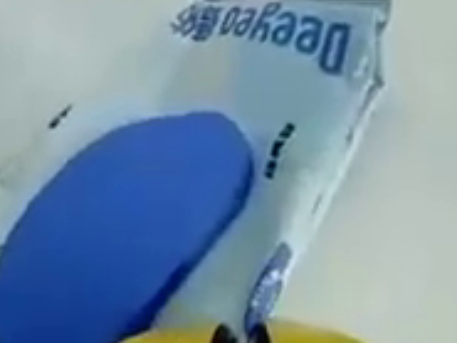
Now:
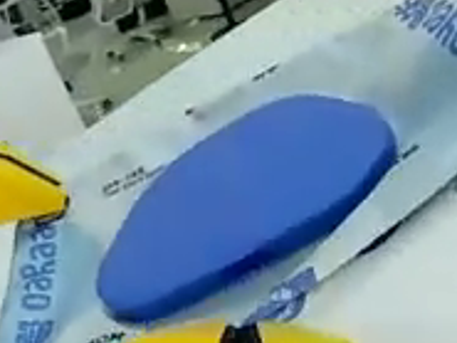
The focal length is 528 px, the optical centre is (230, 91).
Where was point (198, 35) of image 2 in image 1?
out of view
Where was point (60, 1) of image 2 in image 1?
out of view
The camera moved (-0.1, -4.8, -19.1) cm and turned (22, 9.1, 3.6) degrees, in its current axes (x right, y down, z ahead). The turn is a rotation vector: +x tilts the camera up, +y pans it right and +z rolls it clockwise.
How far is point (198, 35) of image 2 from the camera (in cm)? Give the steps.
Match in image 1: out of view, so can't triangulate
Estimated depth ≈ 399.4 cm
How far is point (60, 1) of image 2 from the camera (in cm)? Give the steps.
Match in image 1: out of view, so can't triangulate
Estimated depth ≈ 500.3 cm
